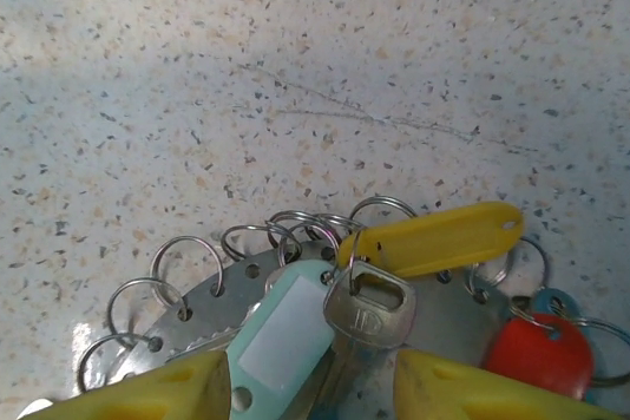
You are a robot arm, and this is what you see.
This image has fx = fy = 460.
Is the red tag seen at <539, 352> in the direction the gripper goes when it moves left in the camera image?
No.
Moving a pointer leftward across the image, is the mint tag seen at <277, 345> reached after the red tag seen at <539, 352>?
Yes.
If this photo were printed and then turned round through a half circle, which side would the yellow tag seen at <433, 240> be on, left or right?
Left.
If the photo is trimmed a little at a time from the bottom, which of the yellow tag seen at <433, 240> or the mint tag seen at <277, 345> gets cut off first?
The mint tag.
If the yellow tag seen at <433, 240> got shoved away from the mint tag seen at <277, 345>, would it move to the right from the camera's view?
Yes.
